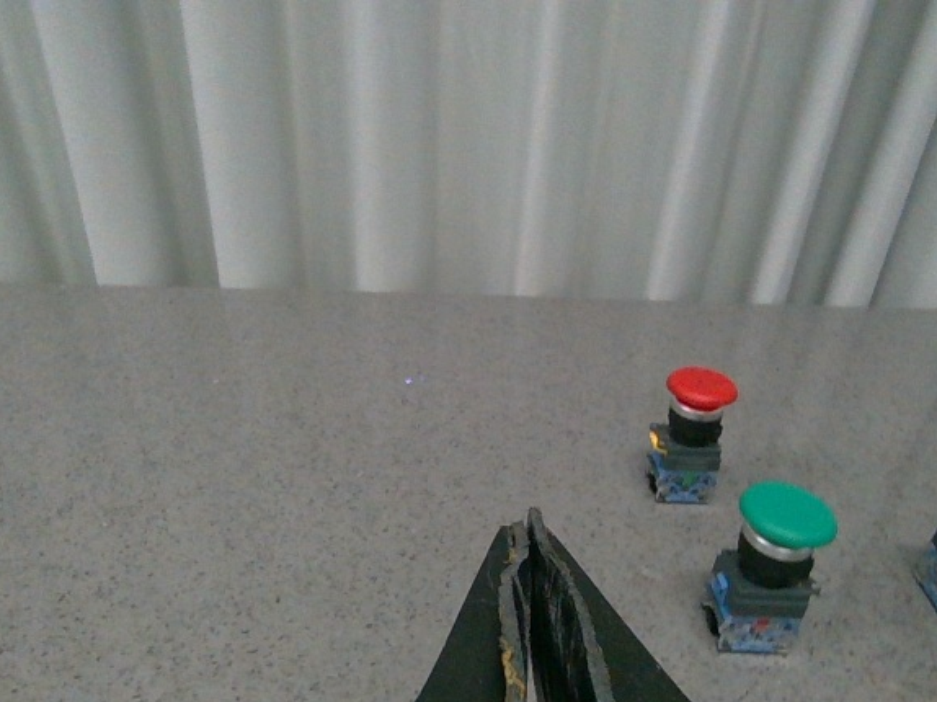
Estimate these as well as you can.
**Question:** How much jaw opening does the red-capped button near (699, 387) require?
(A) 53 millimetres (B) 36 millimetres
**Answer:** (B)

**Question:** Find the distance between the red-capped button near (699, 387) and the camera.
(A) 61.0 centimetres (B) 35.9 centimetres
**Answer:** (B)

